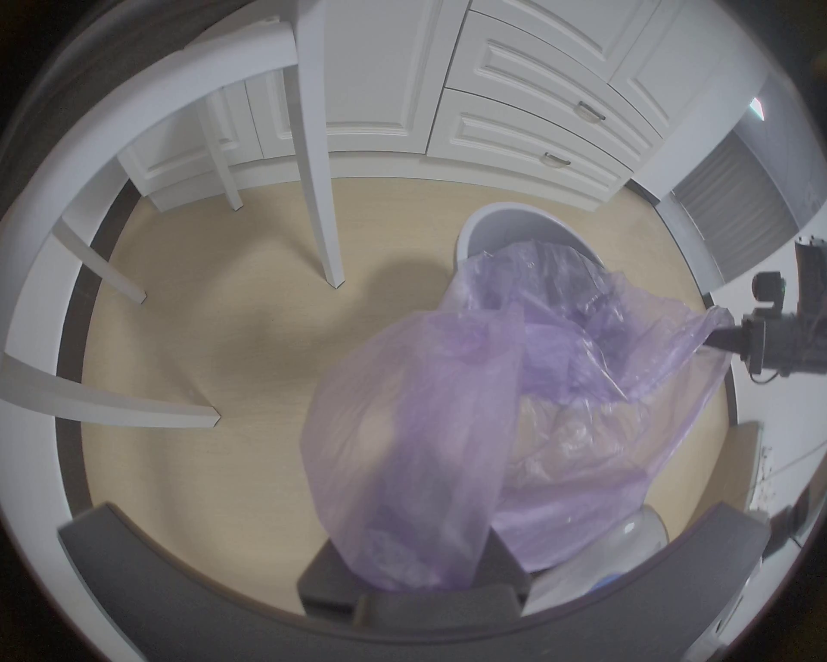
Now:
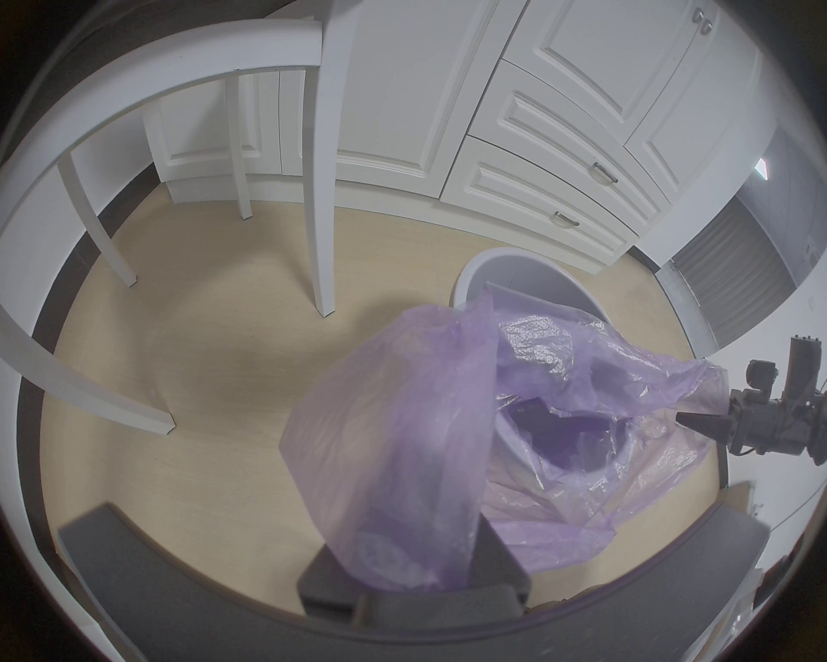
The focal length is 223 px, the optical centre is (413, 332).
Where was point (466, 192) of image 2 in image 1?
[452, 143]
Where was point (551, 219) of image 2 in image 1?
[541, 160]
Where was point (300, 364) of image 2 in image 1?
[324, 335]
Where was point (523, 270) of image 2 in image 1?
[516, 220]
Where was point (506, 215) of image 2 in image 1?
[495, 161]
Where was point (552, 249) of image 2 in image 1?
[546, 190]
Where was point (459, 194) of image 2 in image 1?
[445, 146]
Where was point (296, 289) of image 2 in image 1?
[304, 267]
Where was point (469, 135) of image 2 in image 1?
[447, 87]
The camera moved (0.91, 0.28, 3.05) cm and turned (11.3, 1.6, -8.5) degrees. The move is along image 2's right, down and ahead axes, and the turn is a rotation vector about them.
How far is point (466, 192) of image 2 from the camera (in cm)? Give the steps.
In image 1: (452, 143)
Lens distortion: too large to triangulate
Depth by eye ~ 51.1 cm
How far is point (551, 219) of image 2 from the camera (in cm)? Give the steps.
In image 1: (541, 160)
Lens distortion: too large to triangulate
Depth by eye ~ 57.0 cm
